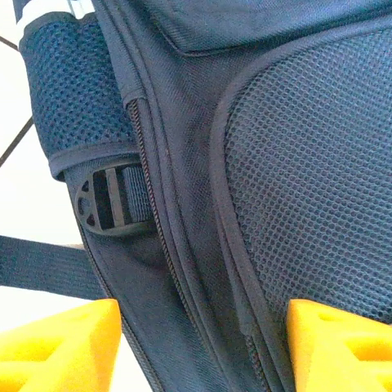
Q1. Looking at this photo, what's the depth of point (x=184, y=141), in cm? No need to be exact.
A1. Estimated at 12 cm.

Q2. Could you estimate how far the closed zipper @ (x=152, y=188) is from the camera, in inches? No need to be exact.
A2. Approximately 4 in.

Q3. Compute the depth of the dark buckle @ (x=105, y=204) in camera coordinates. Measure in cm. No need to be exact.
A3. It's about 12 cm away.

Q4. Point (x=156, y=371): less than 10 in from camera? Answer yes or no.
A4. Yes.

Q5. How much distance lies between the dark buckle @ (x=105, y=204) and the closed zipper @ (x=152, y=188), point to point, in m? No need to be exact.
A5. That's roughly 0.02 m.

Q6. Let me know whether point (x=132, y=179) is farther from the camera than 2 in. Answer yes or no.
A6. Yes.

